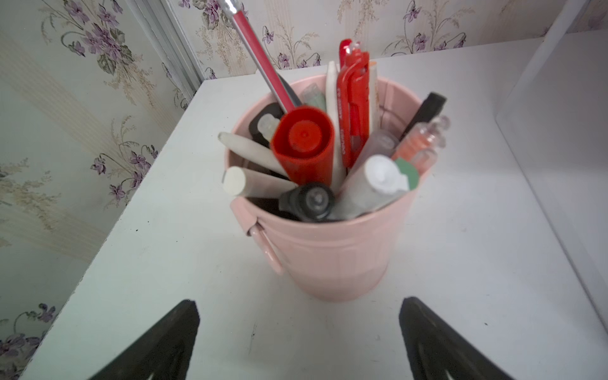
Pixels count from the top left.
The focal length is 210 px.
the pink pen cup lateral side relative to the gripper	Right
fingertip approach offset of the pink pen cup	0.6 cm
